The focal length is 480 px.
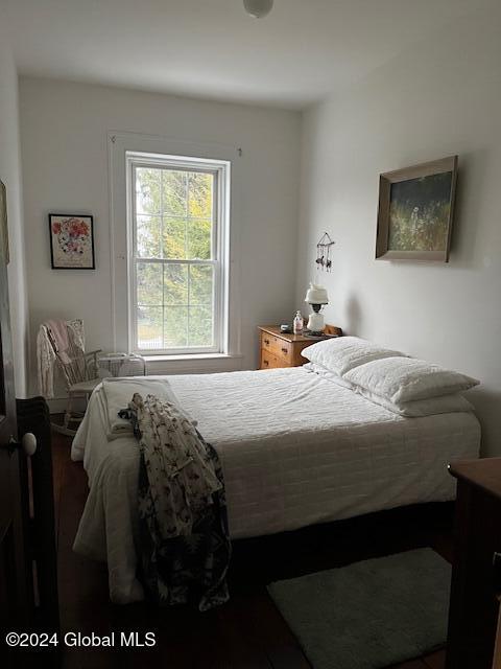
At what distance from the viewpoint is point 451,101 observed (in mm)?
2838

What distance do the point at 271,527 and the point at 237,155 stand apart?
336cm

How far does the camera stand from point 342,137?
3.97m

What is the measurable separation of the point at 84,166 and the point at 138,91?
78cm

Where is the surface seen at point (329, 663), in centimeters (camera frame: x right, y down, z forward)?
(28, 115, 168)

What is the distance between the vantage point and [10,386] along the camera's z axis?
116 cm

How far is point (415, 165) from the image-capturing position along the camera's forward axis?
10.0 feet

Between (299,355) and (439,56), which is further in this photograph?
(299,355)

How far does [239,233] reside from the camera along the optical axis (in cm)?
451

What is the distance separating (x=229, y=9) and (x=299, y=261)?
2.43 meters

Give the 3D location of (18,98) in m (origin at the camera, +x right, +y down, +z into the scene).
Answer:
(-1.79, -1.82, 3.71)

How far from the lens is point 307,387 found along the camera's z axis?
3.09 m

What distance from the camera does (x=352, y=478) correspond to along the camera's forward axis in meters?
2.29

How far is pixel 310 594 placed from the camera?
2.02 metres

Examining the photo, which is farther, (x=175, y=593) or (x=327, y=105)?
(x=327, y=105)

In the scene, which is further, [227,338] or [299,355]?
[227,338]

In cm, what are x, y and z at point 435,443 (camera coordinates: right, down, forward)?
(95, 56, 247)

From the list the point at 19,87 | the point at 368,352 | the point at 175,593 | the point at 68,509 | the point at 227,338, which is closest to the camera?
the point at 175,593

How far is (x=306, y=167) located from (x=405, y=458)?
310 centimetres

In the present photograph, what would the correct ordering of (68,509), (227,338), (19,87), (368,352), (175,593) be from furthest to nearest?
(227,338)
(19,87)
(368,352)
(68,509)
(175,593)

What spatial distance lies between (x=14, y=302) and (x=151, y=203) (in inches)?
71.6

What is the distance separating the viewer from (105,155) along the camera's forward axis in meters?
4.02

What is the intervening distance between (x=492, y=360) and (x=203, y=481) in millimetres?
1719
